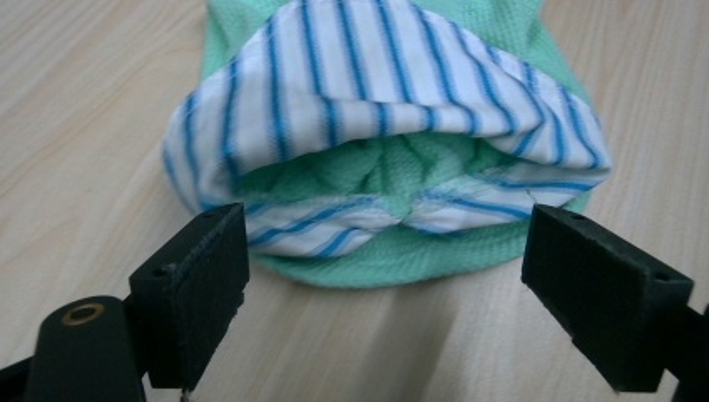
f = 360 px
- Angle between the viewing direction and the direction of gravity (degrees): 21 deg
